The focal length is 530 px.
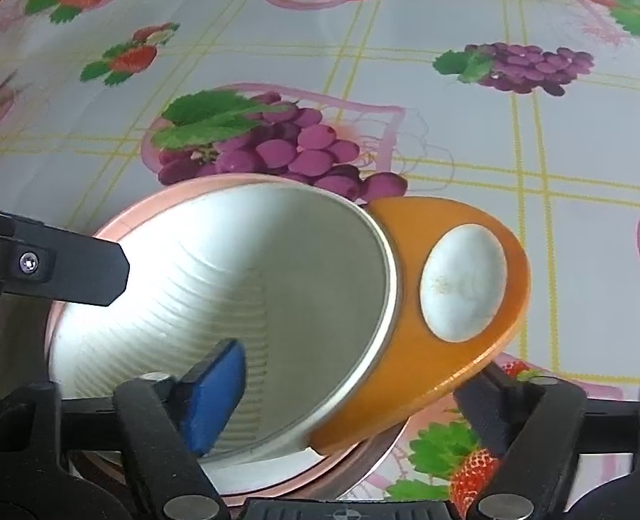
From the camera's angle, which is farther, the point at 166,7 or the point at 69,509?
the point at 166,7

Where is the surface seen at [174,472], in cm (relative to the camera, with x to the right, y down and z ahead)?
(-1.9, 2.8, 6.5)

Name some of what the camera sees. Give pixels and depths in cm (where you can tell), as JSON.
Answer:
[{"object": "copper-rimmed bowl", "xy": [348, 471]}, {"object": "white-spotted orange handle", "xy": [461, 286], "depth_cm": 12.3}]

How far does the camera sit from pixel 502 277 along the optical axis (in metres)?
0.12

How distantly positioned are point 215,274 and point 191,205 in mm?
23

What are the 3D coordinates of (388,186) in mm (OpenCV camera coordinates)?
(36, -39, 277)

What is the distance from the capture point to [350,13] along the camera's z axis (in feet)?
1.33

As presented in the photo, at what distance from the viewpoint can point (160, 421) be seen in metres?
0.08

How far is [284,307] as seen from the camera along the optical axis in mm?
151

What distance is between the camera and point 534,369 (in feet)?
0.67

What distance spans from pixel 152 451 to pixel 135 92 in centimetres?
34.9

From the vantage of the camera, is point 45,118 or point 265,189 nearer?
point 265,189

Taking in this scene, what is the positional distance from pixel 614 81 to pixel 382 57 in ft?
0.56

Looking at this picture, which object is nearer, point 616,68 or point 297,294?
point 297,294

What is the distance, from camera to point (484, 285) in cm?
12.2

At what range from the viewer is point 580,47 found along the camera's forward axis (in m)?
0.35

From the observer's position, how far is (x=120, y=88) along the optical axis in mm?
372

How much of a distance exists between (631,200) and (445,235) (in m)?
0.18
